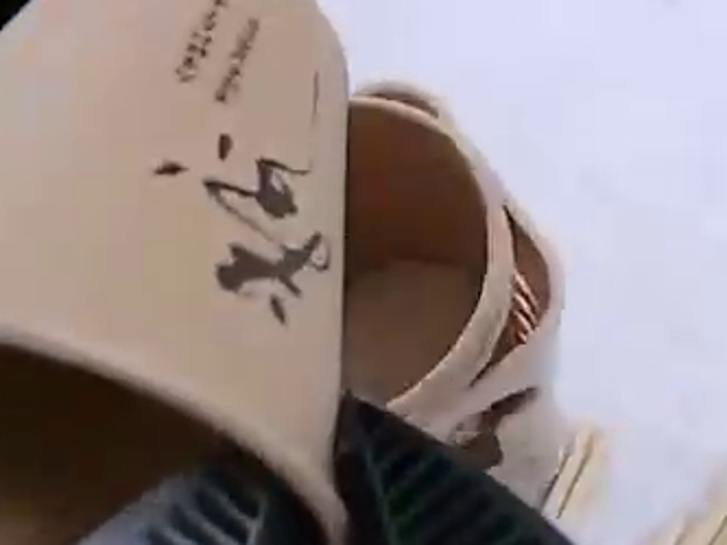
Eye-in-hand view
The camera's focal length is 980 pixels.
I need the actual distance from point x=721, y=256 to point x=704, y=33, not the on-screen one. Give it in cm. Return JSON. -> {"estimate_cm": 8.7}
I need the actual distance from point x=496, y=513 to point x=725, y=35, not the on-screen one. Give it in cm. Return JSON. -> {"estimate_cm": 30.2}
I need the actual distance from point x=645, y=415 to point x=599, y=184, not the on-screen one. Give it in cm. Return JSON. -> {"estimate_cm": 8.4}
Find the distance between point x=721, y=256 and the camera. Give it in cm. Return JSON. -> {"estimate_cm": 33.6}
From where this photo was taken, how far away is point x=599, y=184 (cm)? Return JSON. -> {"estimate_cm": 35.3}
Along the viewing direction, how far away is point x=496, y=513 (cm)? Return JSON. -> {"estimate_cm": 10.7}
Quick sanity check: point x=725, y=35 more than 50 centimetres out from the camera? Return JSON. -> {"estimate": false}
